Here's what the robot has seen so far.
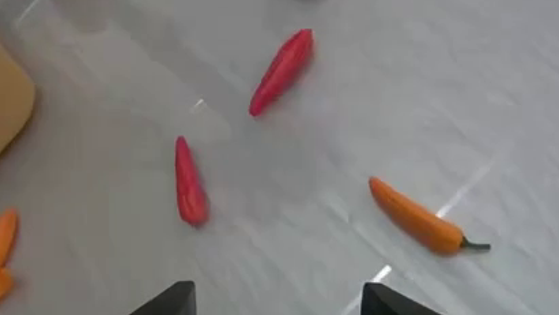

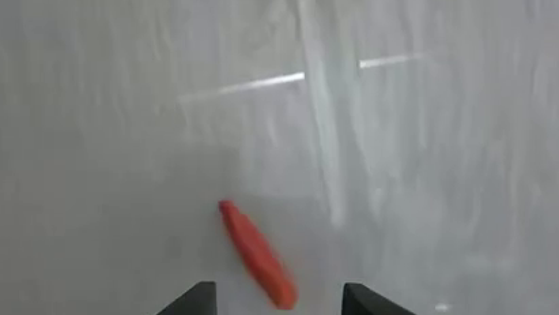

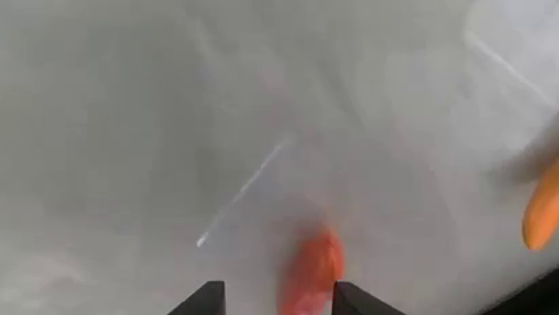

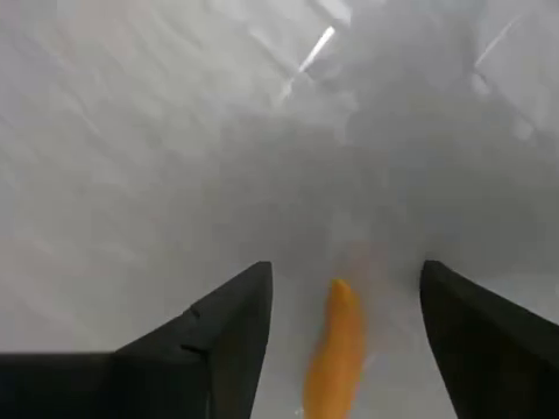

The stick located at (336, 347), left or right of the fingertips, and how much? The TCP must translate sideways to align with the stick located at (336, 347), by 0.003 m left.
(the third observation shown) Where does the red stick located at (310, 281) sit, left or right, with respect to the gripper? Relative to the gripper, the red stick located at (310, 281) is on the right.
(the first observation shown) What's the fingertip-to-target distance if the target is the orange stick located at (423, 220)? From the end effector fingertips to the orange stick located at (423, 220) it is 0.116 m.
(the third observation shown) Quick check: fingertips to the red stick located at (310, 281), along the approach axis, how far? Projected onto the approach axis, the distance from the fingertips to the red stick located at (310, 281) comes to 0.018 m.
